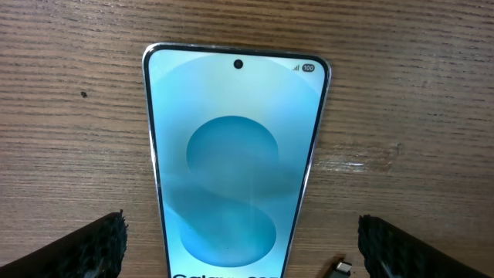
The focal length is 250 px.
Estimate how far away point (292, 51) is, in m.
0.10
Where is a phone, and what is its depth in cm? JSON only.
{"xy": [235, 99], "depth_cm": 9.9}
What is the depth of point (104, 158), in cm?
11.8
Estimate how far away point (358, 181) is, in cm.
13.2
